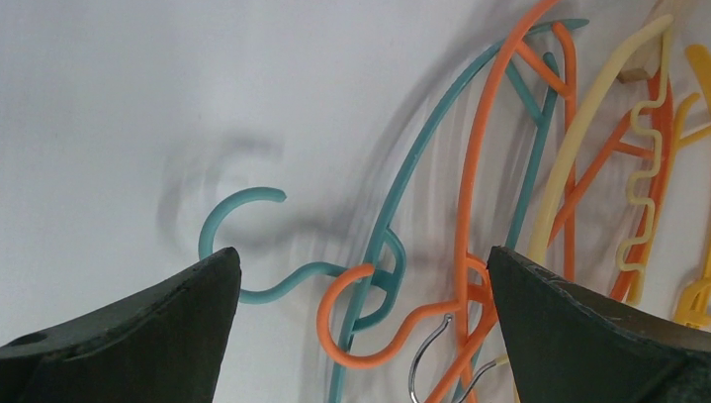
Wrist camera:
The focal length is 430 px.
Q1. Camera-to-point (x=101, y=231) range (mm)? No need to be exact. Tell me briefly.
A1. Maybe 211 mm.

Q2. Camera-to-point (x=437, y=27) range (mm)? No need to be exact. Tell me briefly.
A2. Maybe 253 mm.

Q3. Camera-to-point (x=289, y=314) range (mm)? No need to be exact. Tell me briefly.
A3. Maybe 246 mm.

